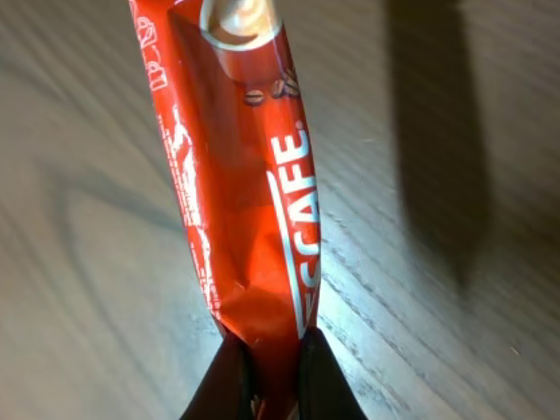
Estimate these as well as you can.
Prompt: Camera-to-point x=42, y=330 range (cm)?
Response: ~22.1 cm

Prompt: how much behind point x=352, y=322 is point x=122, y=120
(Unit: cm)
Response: ~3.7 cm

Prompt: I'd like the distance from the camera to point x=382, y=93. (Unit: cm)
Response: ~14.1 cm

